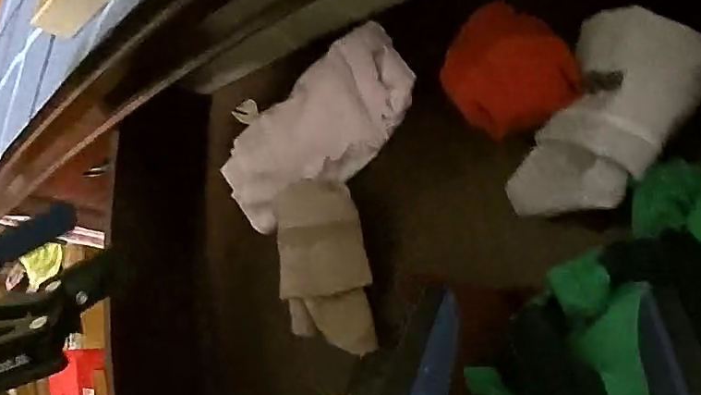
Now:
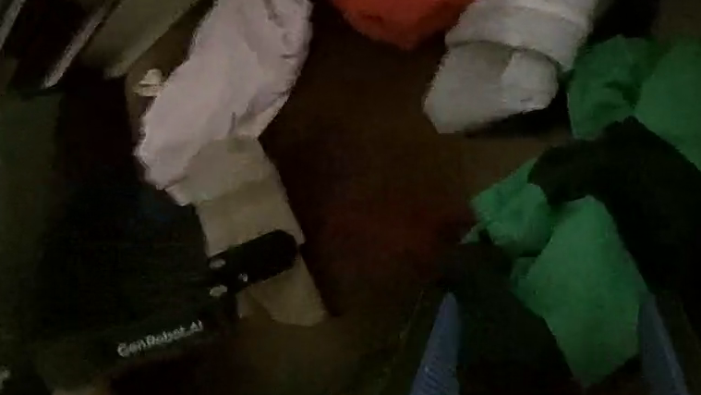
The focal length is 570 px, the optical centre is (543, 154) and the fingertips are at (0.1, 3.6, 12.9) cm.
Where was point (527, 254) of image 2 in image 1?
[586, 320]
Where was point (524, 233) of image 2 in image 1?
[587, 304]
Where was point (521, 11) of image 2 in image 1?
[606, 125]
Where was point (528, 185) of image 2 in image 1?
[597, 266]
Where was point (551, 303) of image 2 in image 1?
[603, 361]
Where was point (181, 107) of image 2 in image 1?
[275, 141]
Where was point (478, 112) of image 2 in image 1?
[556, 201]
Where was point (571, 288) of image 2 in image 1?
[619, 347]
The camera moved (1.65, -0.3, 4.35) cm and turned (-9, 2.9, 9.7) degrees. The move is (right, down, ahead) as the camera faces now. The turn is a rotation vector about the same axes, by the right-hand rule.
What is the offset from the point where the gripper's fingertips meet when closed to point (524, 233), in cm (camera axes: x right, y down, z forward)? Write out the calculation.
Same point in image 1: (587, 304)
Lens distortion: small
Without the rotation = (587, 304) rotated by (9, -2.9, -9.7) degrees = (574, 205)
Parallax in x = 574 - 524 = 50 px
Pixels from centre = 574 - 543 = 31 px
Depth = (focal length × move right - pixels from centre × move ahead) / parallax = (570 × 1.65 - 31 × 4.35) / 50 = (940.5 - 134.85) / 50 = 805.65 / 50 = 16.1 cm
Right of the camera = (x - centre x) × depth / focal length = (524 - 543) × 16.1 / 570 = -0.5 cm
Down from the camera = (y - centre y) × depth / focal length = (233 - 154) × 16.1 / 570 = 2.2 cm
From the fingertips = (right, down, depth) - fingertips = (-0.5, 2.2, 16.1) - (0.1, 3.6, 12.9) = (-0.6, -1.4, 3.2) cm
Between the fingers? no
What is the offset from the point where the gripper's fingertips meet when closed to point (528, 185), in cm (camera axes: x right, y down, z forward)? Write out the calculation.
Same point in image 1: (597, 266)
Lens distortion: small
Without the rotation = (597, 266) rotated by (9, -2.9, -9.7) degrees = (578, 167)
Parallax in x = 578 - 528 = 50 px
Pixels from centre = 578 - 543 = 35 px
Depth = (focal length × move right - pixels from centre × move ahead) / parallax = (570 × 1.65 - 35 × 4.35) / 50 = (940.5 - 152.25) / 50 = 788.25 / 50 = 15.8 cm
Right of the camera = (x - centre x) × depth / focal length = (528 - 543) × 15.8 / 570 = -0.4 cm
Down from the camera = (y - centre y) × depth / focal length = (185 - 154) × 15.8 / 570 = 0.9 cm
From the fingertips = (right, down, depth) - fingertips = (-0.4, 0.9, 15.8) - (0.1, 3.6, 12.9) = (-0.5, -2.7, 2.9) cm
Between the fingers? no
